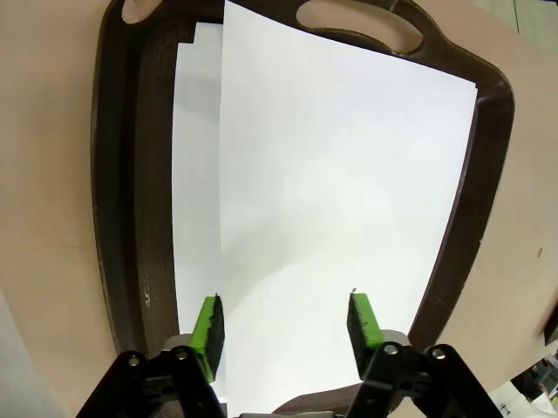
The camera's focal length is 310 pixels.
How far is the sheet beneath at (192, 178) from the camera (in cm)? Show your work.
Physical size ≈ 2.8 cm
Edges: (172, 178), (218, 178)
Size in the image = 218 - 172 = 46 px
Distance from the camera = focal length · physical size / size in the image = 310 · 2.8 / 46 = 18.9 cm
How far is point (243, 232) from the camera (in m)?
0.207
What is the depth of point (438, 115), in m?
0.212
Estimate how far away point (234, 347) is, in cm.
24.3
